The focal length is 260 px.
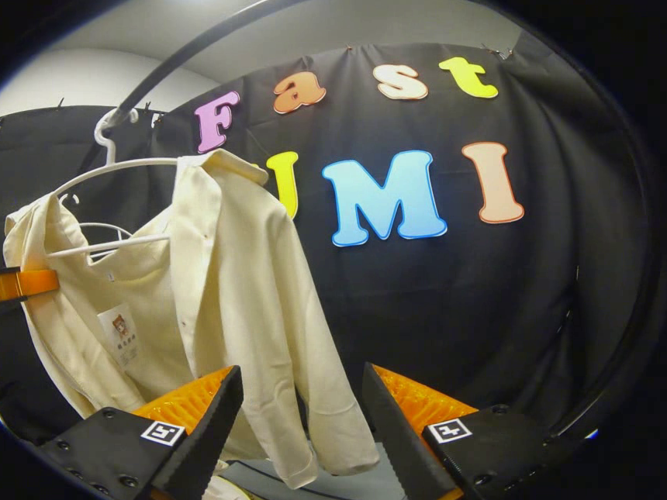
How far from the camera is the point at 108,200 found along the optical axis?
94.8 centimetres

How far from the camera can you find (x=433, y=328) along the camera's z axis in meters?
0.760

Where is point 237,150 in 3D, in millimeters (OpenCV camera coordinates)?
(-376, -469, 885)

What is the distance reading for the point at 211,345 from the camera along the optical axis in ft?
0.685

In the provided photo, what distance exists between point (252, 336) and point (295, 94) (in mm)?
996

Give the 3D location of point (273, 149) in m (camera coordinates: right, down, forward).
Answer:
(-0.214, -0.435, 0.845)

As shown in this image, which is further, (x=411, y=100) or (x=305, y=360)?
(x=411, y=100)

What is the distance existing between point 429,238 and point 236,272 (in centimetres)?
65.1

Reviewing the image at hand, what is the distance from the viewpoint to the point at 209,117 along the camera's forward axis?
894 mm

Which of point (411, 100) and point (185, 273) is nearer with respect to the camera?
point (185, 273)

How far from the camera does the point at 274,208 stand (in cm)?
24.8

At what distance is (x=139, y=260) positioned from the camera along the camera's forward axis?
214 millimetres

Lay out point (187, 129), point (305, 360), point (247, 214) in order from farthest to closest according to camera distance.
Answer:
point (187, 129)
point (305, 360)
point (247, 214)

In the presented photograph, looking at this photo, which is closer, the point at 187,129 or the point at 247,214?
the point at 247,214

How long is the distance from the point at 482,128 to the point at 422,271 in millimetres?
613

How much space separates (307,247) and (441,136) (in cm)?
63.6

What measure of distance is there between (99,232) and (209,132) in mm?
867

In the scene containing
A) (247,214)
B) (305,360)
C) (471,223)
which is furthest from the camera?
(471,223)

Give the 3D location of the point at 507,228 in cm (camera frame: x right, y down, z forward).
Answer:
(56.9, -8.9, 65.7)

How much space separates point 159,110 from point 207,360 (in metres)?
1.590

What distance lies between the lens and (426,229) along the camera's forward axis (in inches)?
28.55

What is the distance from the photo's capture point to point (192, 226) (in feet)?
0.626

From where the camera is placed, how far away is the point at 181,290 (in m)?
0.190
